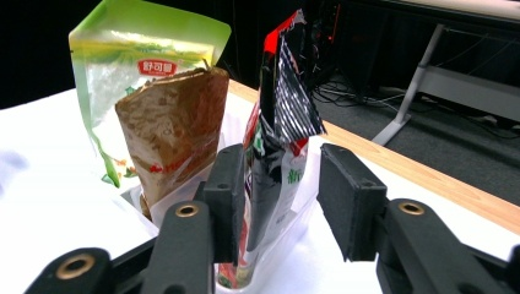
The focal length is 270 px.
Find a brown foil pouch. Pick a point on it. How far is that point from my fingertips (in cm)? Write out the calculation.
Where the fingertips would meet: pixel (280, 162), depth ≈ 11.2 cm
Brown foil pouch: pixel (171, 113), depth ≈ 18.7 cm
Forward = object depth - fingertip depth = 18.7 - 11.2 = 7.5 cm
Right of the fingertips ≈ -7.1 cm
Down from the fingertips ≈ -3.0 cm
Straight-line distance = √(forward² + right² + down²) = √(7.5² + (-7.1)² + (-3.0)²) = 10.8 cm
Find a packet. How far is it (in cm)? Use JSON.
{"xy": [283, 123], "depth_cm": 9.7}
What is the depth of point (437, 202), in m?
0.332
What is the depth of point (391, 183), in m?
0.355
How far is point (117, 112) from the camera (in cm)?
17.4
